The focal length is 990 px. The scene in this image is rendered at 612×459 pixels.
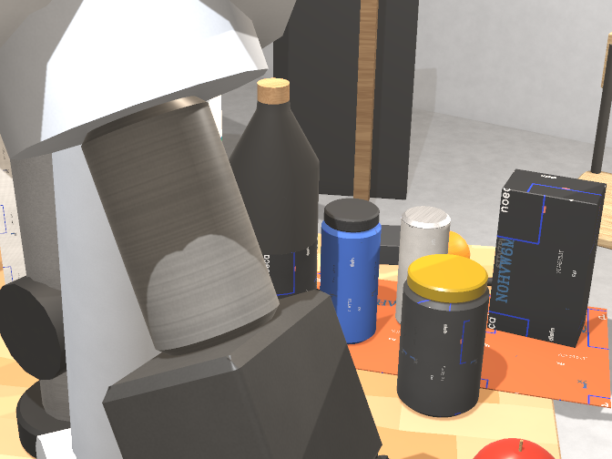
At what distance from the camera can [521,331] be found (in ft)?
3.66

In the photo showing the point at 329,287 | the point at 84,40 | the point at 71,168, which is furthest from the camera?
the point at 329,287

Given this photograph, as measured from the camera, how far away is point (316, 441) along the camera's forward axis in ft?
0.95

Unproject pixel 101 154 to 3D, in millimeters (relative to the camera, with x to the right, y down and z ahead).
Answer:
(-58, -21, 283)

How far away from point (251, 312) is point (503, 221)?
0.82 meters

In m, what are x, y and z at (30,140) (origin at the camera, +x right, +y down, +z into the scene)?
(-0.075, -0.024, 0.268)

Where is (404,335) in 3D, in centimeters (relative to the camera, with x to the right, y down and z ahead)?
(9.5, 10.2, 96.2)

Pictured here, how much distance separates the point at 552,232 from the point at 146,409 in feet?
2.75

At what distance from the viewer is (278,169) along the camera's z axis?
0.92 metres

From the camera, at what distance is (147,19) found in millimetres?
259

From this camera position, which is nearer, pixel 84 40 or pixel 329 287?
pixel 84 40

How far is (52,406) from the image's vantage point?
2.968ft

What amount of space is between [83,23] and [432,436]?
0.76 metres

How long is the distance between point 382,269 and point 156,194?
0.99 metres

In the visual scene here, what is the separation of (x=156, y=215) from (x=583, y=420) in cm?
240.7

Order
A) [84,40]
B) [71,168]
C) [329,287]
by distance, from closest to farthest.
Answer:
[84,40] < [71,168] < [329,287]

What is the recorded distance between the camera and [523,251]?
1.08 metres

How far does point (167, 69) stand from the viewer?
0.26 metres

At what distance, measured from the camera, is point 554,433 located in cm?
96.0

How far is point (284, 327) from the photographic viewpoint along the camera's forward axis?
11.54 inches

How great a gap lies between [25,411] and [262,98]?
364 mm
